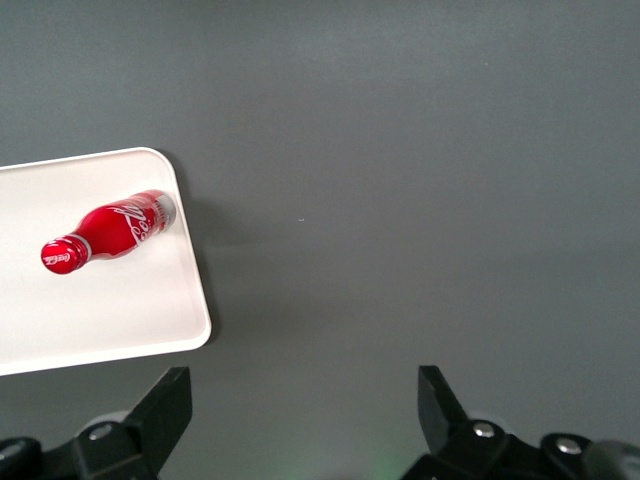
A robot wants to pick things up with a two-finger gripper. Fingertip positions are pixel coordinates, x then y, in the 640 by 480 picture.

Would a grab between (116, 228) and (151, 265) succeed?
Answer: No

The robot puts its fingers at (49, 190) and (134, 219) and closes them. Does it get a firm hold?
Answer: No

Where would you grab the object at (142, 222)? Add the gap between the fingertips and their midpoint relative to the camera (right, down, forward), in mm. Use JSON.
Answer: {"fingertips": [[86, 288], [93, 206]], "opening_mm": 74, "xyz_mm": [-199, 7, 324]}

